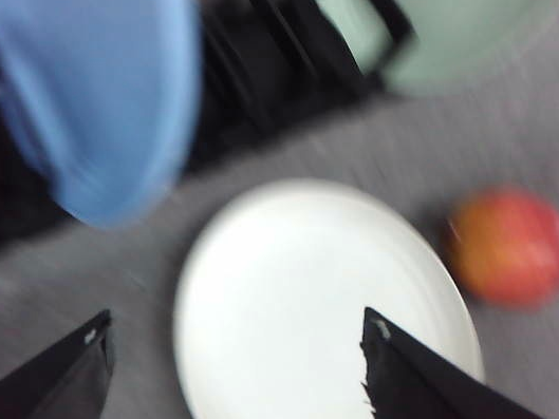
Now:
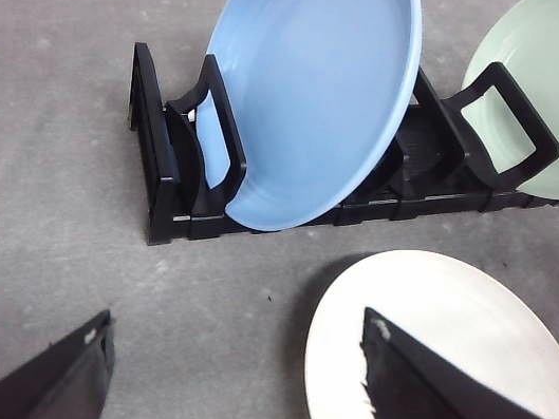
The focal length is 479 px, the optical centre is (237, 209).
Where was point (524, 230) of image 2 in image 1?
[399, 130]
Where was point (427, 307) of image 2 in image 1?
[305, 245]
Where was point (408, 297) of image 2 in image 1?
[284, 240]
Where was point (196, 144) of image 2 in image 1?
[6, 126]
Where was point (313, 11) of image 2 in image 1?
out of view
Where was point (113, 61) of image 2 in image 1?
out of view
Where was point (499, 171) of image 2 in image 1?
[365, 73]
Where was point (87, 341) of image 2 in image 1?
on the gripper
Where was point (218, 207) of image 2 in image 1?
[47, 202]
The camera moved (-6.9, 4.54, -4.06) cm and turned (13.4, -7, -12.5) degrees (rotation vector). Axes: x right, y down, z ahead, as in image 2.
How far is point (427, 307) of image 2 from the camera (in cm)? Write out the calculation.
In image 1: (305, 245)
Lens distortion: small
Corrected for the turn = (305, 245) rotated by (-13.4, 7, 12.5) degrees = (348, 386)
Shift in x = 348 - 427 = -79 px
Pixels from centre = 348 - 237 = 111 px
Depth = (focal length * move right - pixels from centre * move ahead) / shift = (479 * (-6.9) - 111 * (-4.06)) / (-79) = (-3305.1 - (-450.66)) / (-79) = -2854.44 / (-79) = 36.1 cm
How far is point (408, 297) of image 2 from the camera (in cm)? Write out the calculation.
In image 1: (284, 240)
Lens distortion: small
Corrected for the turn = (284, 240) rotated by (-13.4, 7, 12.5) degrees = (326, 374)
Shift in x = 326 - 408 = -82 px
Pixels from centre = 326 - 237 = 89 px
Depth = (focal length * move right - pixels from centre * move ahead) / shift = (479 * (-6.9) - 89 * (-4.06)) / (-82) = (-3305.1 - (-361.34)) / (-82) = -2943.76 / (-82) = 35.9 cm
